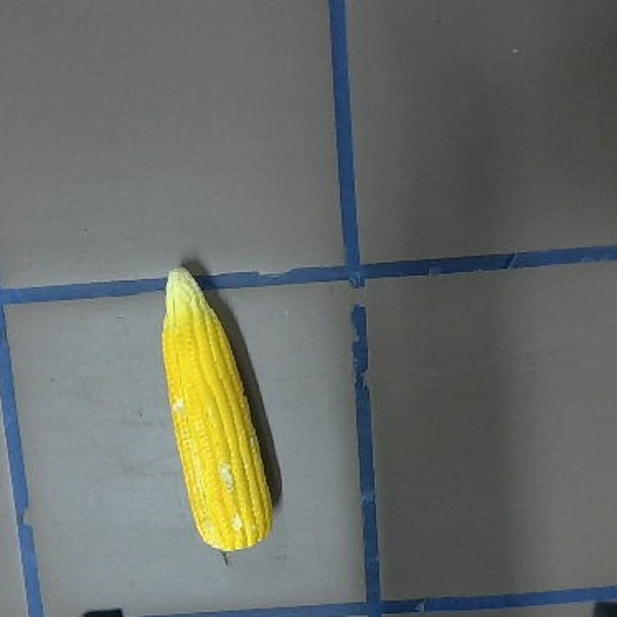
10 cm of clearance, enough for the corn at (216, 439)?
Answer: yes
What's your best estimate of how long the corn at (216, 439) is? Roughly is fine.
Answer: 19 cm
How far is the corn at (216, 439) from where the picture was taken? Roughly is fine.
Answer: 49 cm
